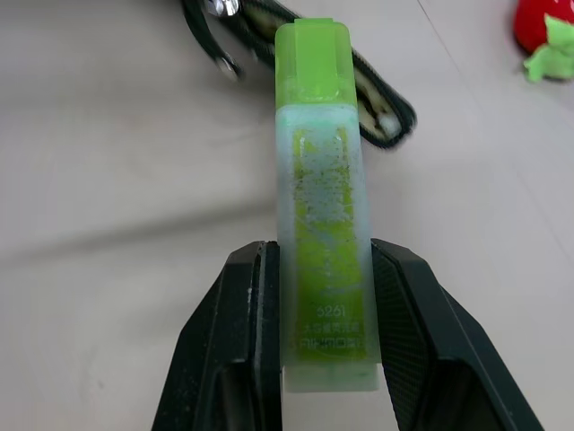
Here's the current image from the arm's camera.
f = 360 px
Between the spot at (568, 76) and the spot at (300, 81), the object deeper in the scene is the spot at (568, 76).
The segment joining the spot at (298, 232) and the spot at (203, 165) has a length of 103 mm.
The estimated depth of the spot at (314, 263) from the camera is 87 mm.
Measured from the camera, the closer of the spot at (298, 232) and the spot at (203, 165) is the spot at (298, 232).
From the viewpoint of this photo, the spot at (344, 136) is 101 mm away.
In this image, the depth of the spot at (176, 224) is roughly 165 mm.
